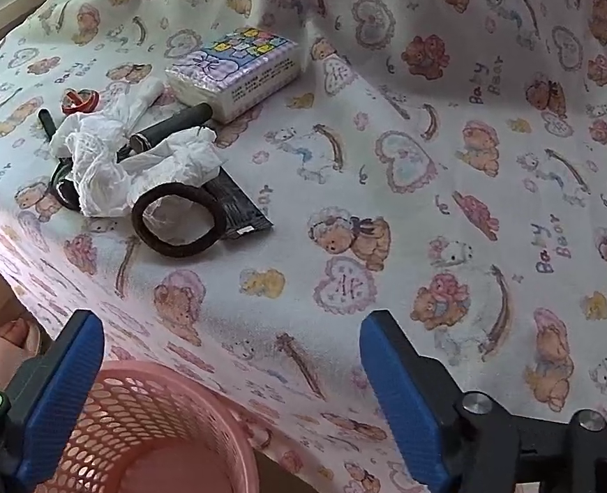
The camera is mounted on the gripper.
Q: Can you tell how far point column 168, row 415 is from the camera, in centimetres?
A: around 43.8 centimetres
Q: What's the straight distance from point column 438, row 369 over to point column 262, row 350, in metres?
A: around 0.091 metres
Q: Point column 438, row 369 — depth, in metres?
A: around 0.091 metres
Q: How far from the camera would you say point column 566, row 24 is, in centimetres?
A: around 25.3 centimetres
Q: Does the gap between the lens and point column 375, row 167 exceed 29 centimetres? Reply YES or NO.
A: NO
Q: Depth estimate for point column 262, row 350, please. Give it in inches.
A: around 6.6 inches
